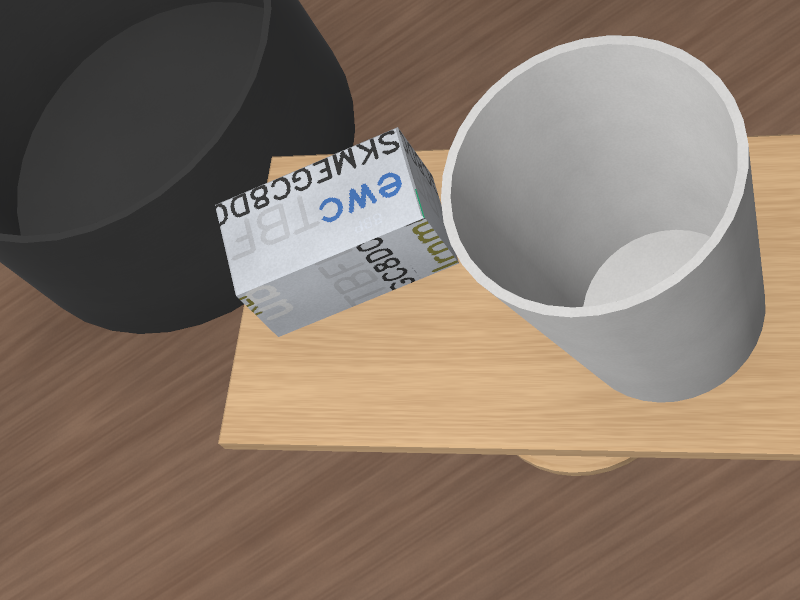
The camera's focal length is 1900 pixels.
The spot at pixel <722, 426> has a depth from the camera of 61.1 cm.
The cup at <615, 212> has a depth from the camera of 63.1 cm.
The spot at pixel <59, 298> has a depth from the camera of 79.0 cm.
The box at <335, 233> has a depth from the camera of 64.7 cm.
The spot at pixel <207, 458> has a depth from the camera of 76.9 cm.
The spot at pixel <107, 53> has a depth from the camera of 87.1 cm.
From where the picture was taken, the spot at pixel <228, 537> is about 75.0 cm away.
